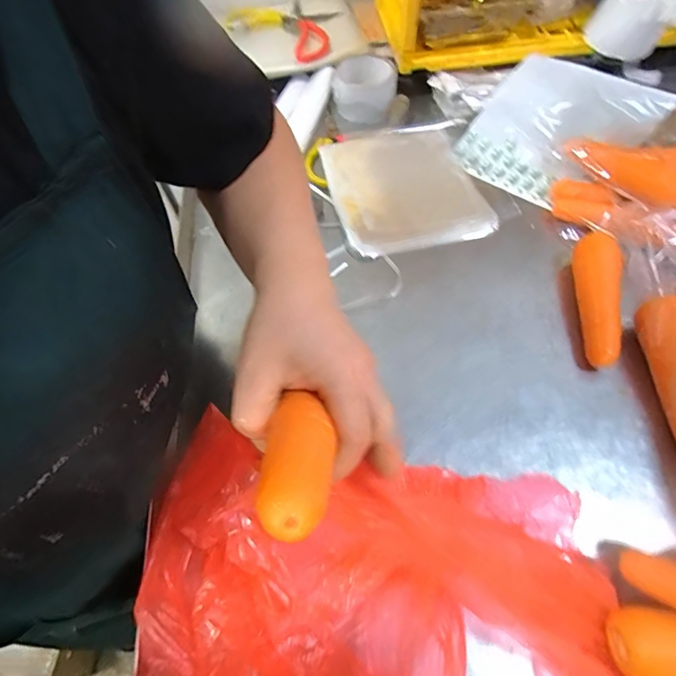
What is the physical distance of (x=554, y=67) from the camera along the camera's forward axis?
67.3 centimetres

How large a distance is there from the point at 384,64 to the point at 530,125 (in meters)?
0.240

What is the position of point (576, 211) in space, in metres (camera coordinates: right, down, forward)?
(0.303, -0.160, 0.558)

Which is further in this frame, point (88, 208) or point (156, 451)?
point (156, 451)

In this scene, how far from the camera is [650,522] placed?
0.384 metres

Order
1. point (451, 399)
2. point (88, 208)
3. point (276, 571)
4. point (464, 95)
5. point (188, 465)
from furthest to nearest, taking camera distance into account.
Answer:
point (464, 95)
point (451, 399)
point (188, 465)
point (276, 571)
point (88, 208)

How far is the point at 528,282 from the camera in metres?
0.532

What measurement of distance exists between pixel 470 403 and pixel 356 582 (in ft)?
0.668

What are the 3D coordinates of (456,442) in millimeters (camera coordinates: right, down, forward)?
(114, 101, 422)

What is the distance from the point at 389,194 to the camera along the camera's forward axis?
605 millimetres

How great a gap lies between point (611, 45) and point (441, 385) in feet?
2.025

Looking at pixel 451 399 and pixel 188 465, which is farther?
pixel 451 399

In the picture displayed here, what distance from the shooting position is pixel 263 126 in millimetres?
319

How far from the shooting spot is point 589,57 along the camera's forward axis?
69.9 centimetres

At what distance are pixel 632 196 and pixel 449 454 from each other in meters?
0.396

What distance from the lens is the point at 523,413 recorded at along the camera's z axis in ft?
1.436

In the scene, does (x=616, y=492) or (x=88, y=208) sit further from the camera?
(x=616, y=492)

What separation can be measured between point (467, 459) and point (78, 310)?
344 millimetres

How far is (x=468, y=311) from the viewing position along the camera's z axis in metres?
0.508

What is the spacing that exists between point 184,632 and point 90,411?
0.638 feet

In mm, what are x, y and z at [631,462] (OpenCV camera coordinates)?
(274, 116, 410)

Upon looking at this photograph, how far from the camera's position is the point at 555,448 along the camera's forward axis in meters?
0.416

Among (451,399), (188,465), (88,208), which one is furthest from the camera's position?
(451,399)
